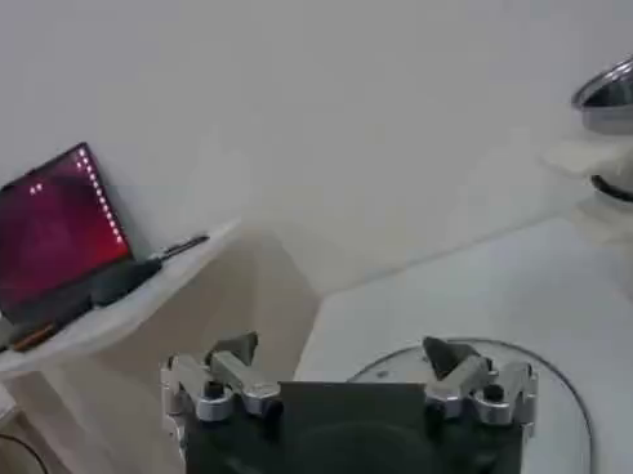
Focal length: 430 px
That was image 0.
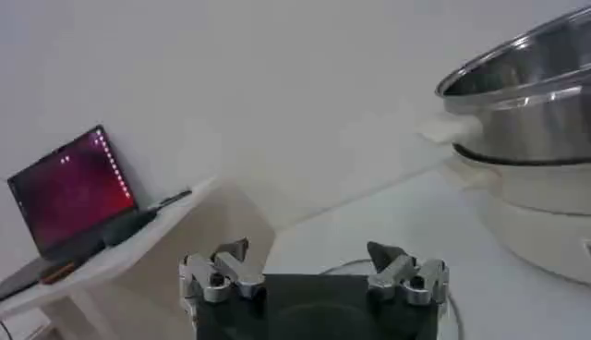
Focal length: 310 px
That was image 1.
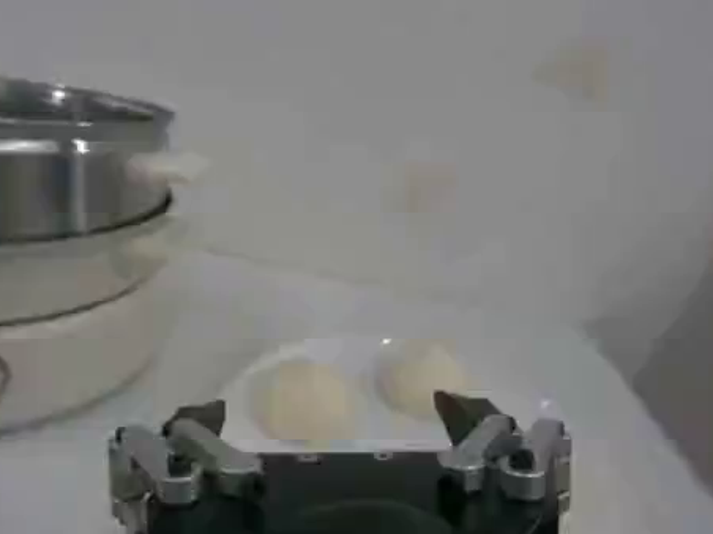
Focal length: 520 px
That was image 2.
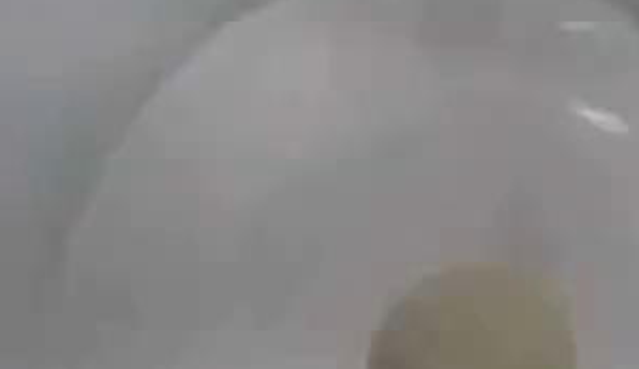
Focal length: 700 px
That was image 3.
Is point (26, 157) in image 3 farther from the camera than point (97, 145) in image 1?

no

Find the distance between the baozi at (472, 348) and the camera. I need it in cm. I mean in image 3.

about 18.0 centimeters

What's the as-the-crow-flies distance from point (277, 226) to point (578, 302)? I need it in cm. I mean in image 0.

about 51.1 centimeters

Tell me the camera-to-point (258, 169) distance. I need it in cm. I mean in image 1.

about 79.1 centimeters

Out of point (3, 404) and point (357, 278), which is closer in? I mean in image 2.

point (3, 404)

